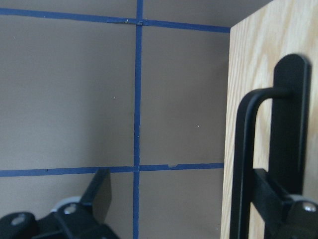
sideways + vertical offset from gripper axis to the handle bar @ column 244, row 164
Right 4 cm, then up 2 cm
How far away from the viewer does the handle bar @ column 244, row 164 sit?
Approximately 14 cm
